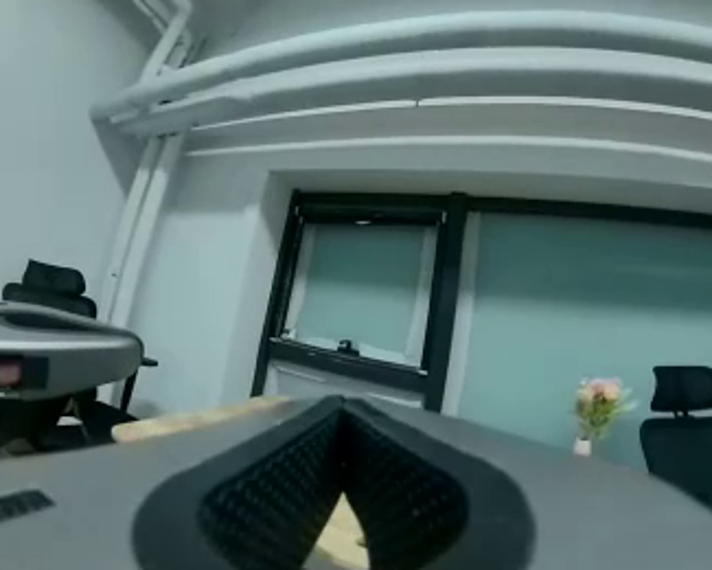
the spot at (402, 283) depth value	1.6 meters
the spot at (167, 141) depth value	1.6 meters
distance between the spot at (441, 20) and the spot at (167, 141)	1.6 meters
camera range to the spot at (616, 305)	1.3 meters
greater camera distance (the spot at (441, 20), the spot at (147, 71))	The spot at (147, 71)
the spot at (274, 220) distance from lens	1.7 meters
the spot at (237, 154) depth	1.7 meters
line length the spot at (237, 154) to the spot at (616, 305)	2.1 meters
